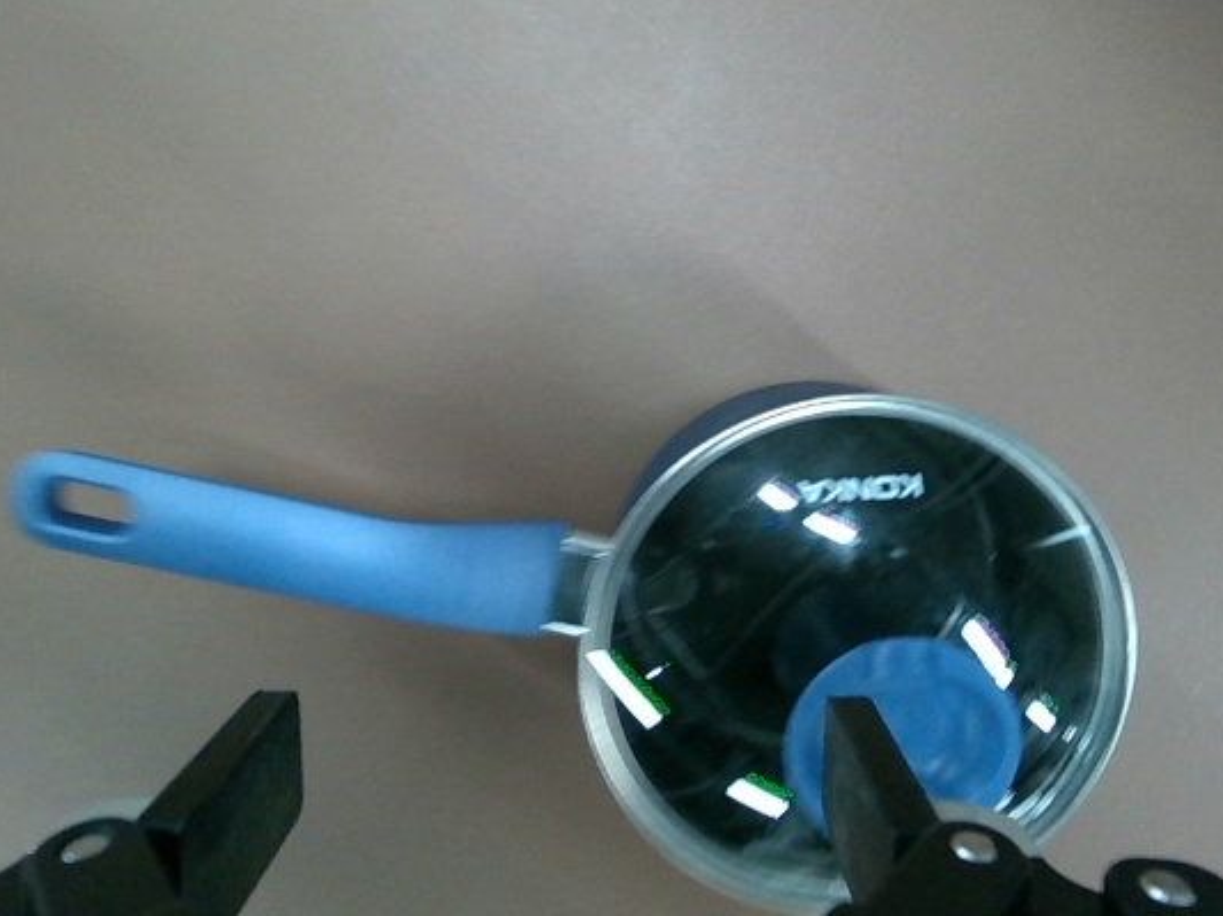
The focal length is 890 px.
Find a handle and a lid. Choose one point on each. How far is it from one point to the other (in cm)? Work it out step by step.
Handle: at (469, 577), depth ~ 27.2 cm
Lid: at (840, 526), depth ~ 26.7 cm
Difference across the image ~ 11.4 cm
Depth difference = 27.2 - 26.7 = 0.5 cm
Straight-line distance = sqrt(difference across the image**2 + depth difference**2) = sqrt(11.4**2 + 0.5**2) = 11.4 cm
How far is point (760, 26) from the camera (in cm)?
33.2
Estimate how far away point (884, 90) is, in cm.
33.4
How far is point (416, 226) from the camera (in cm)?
34.4
